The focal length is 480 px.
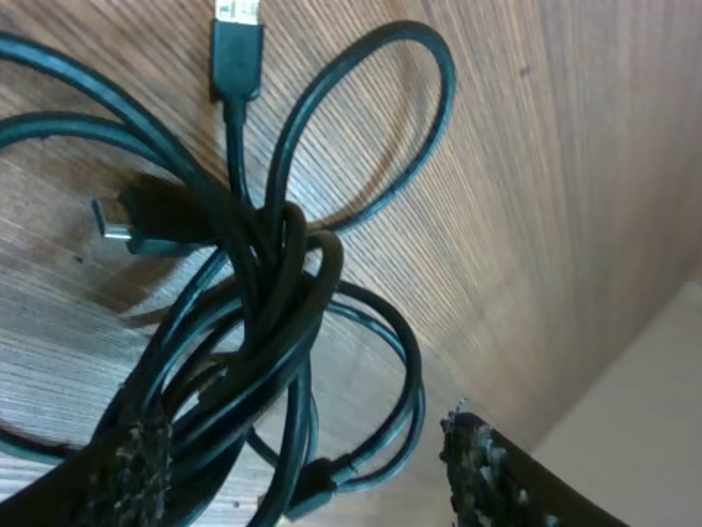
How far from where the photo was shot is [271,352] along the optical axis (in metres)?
0.120

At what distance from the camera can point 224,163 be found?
16.2 cm

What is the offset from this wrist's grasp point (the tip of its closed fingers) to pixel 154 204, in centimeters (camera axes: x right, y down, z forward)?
(-5.2, -5.2, 4.7)

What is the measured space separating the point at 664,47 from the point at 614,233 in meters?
0.184

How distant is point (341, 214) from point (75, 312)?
11.4 cm

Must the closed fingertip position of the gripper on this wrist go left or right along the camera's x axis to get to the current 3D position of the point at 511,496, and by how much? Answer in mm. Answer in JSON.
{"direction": "right", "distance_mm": 32}

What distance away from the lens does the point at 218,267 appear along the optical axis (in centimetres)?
17.1

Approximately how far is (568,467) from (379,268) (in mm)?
714

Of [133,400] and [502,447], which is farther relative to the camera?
[133,400]

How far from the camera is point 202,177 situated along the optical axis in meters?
0.132

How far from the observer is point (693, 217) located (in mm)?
606

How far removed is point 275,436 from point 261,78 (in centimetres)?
20.9

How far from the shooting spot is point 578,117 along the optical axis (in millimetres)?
299

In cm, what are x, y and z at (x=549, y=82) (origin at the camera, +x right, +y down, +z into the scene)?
(10.5, -9.6, 25.9)

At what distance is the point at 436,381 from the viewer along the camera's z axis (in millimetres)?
388

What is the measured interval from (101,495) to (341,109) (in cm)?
15.2

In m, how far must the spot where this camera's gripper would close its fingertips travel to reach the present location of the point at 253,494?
0.242

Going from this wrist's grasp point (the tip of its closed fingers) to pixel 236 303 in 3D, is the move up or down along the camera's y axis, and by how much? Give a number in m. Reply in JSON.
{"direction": "up", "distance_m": 0.021}

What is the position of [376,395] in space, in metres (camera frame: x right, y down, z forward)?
(0.017, 0.093, 0.336)

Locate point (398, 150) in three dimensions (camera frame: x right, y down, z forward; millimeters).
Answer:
(21, -51, 214)

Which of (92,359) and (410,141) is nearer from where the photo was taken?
(92,359)

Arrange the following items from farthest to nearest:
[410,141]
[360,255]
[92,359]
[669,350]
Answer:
[669,350] → [360,255] → [410,141] → [92,359]

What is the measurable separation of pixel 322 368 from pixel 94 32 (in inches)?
7.95

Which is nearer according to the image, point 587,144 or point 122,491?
point 122,491

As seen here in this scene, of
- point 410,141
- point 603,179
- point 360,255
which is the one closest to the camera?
point 410,141

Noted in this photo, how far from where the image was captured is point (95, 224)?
14.4cm

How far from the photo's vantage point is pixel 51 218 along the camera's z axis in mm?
134
